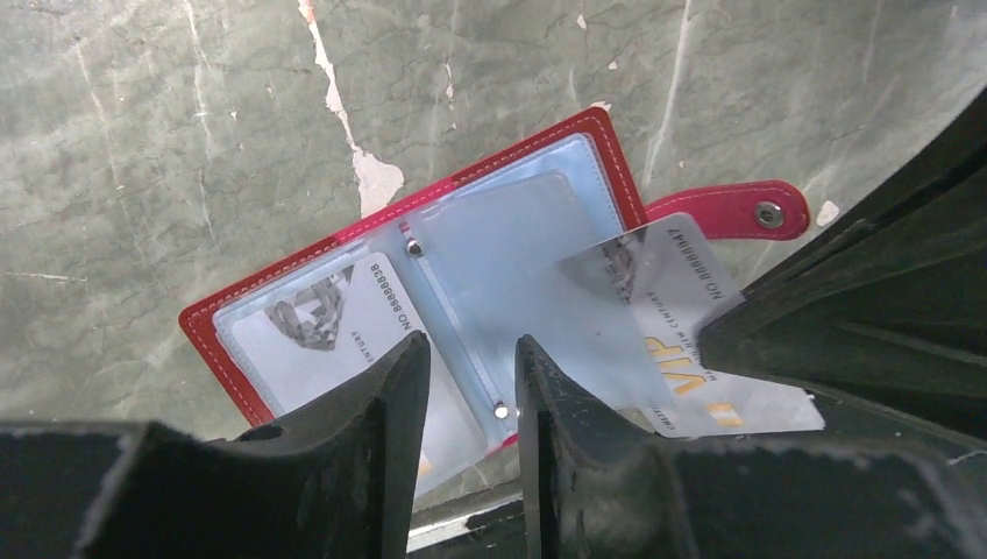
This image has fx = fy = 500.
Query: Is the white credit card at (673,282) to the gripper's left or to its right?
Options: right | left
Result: right
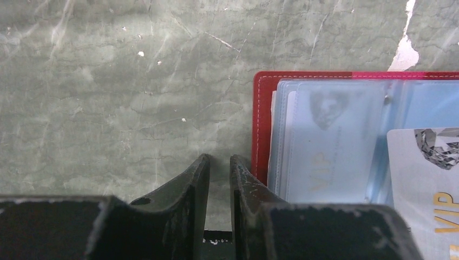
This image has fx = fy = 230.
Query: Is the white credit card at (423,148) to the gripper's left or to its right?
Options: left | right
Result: right
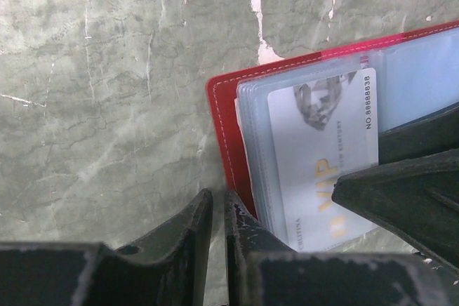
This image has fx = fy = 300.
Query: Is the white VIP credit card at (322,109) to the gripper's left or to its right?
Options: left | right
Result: right
